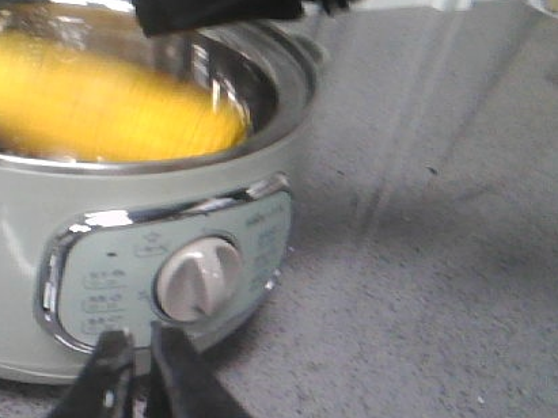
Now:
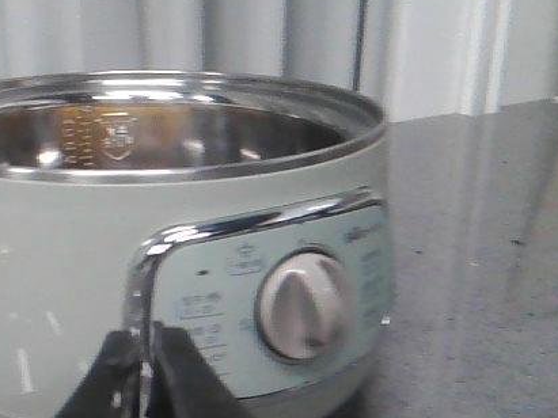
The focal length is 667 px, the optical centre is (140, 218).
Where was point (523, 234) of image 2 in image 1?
[441, 161]
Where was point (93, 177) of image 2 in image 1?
[21, 163]
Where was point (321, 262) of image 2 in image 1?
[217, 248]
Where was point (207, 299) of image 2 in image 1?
[112, 274]
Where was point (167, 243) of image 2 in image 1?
[83, 226]
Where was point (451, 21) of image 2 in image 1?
out of view
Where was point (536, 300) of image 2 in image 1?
[430, 237]
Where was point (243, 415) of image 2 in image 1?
on the gripper
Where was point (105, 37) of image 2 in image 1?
out of view
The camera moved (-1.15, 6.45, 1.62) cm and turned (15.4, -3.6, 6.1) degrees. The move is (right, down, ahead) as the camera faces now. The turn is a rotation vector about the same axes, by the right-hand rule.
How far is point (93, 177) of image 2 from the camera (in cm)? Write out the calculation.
Same point in image 1: (21, 163)
Lens distortion: small
Corrected for the turn = (21, 163) rotated by (-15.4, 3.6, -6.1) degrees = (67, 354)
Parallax in y = 354 − 177 = 177 px
Pixels from centre = 354 − 218 = 136 px
Depth = (focal length × move down − pixels from centre × move ahead) / parallax = (667 × 6.45 − 136 × 1.62) / 177 = (4302.15 − 220.32) / 177 = 4081.83 / 177 = 23.1 cm
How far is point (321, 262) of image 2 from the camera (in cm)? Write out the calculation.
Same point in image 1: (217, 248)
Lens distortion: small
Corrected for the turn = (217, 248) rotated by (-15.4, 3.6, -6.1) degrees = (278, 424)
Parallax in y = 424 − 262 = 162 px
Pixels from centre = 424 − 218 = 206 px
Depth = (focal length × move down − pixels from centre × move ahead) / parallax = (667 × 6.45 − 206 × 1.62) / 162 = (4302.15 − 333.72) / 162 = 3968.43 / 162 = 24.5 cm
